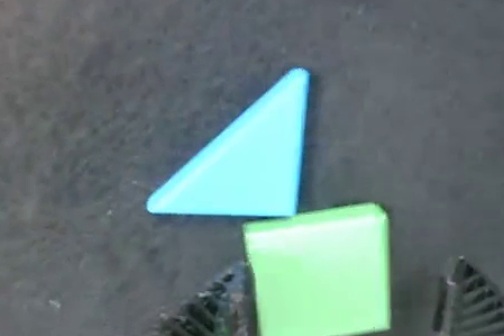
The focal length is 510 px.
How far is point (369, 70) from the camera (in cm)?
12.3
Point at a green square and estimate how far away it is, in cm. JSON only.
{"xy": [317, 277], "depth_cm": 13.4}
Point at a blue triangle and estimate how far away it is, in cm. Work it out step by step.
Location: (241, 163)
Edges: (220, 133), (293, 214)
Span in pixels = √((293 − 220)² + (214 − 133)²) = 109 px
Real span ≈ 2.6 cm
Distance = focal length × real span ÷ span in pixels = 510 × 2.6 ÷ 109 = 12.2 cm
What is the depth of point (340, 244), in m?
0.13
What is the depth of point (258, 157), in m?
0.12
